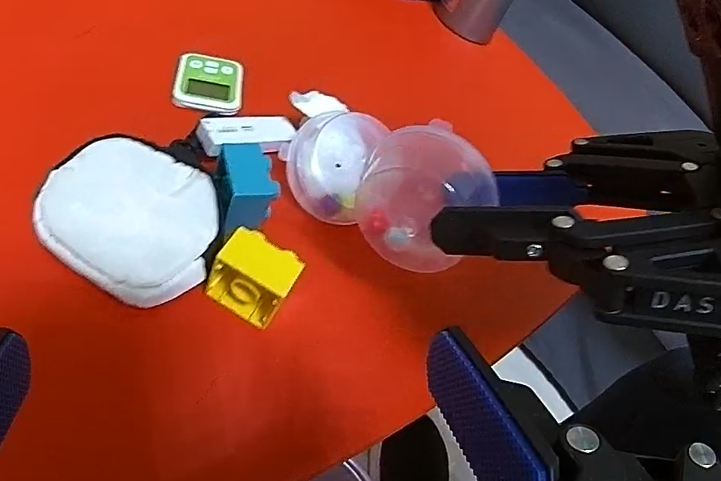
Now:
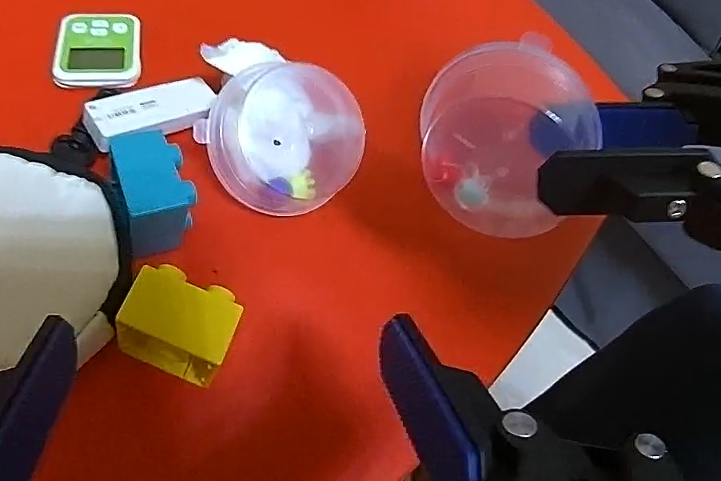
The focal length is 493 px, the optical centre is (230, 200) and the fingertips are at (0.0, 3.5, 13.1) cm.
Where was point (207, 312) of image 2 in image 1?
[280, 263]
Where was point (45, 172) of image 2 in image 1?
[168, 160]
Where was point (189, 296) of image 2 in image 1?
[269, 251]
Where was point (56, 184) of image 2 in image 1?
[176, 169]
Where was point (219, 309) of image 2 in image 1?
[288, 263]
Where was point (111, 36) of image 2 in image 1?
[220, 75]
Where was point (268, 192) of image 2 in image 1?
[327, 202]
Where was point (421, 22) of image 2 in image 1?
[464, 99]
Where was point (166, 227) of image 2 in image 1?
[255, 211]
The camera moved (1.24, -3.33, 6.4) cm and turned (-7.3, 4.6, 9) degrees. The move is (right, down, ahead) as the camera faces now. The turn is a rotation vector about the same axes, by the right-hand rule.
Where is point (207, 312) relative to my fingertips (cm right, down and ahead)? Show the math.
Same point in image 1: (280, 263)
Lens distortion: small
With the camera's turn undone = (280, 263) rotated by (7.3, -4.6, -9) degrees = (244, 195)
Disparity in y = 195 - 312 = -117 px
Pixels from centre = 195 - 200 = -5 px
Depth = (focal length × move down - pixels from centre × move ahead) / disparity = (493 × (-3.33) - (-5) × 6.4) / (-117) = (-1641.69 - (-32)) / (-117) = -1609.69 / (-117) = 13.8 cm
Right of the camera = (x - centre x) × depth / focal length = (207 - 230) × 13.8 / 493 = -0.6 cm
Down from the camera = (y - centre y) × depth / focal length = (312 - 200) × 13.8 / 493 = 3.1 cm
From the fingertips = (right, down, depth) - fingertips = (-0.6, 3.1, 13.8) - (0.0, 3.5, 13.1) = (-0.6, -0.4, 0.7) cm
Between the fingers? maybe
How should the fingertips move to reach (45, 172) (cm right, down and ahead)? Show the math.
Same point in image 1: (168, 160)
Lens distortion: too large to triangulate
Estimated depth ≈ 16.8 cm
Right of the camera ≈ -6.6 cm
Down from the camera ≈ -1.0 cm
From the fingertips = (right, down, depth) - fingertips = (-6.6, -1.0, 16.8) - (0.0, 3.5, 13.1) = (-6.6, -4.5, 3.7) cm
Between the fingers? no
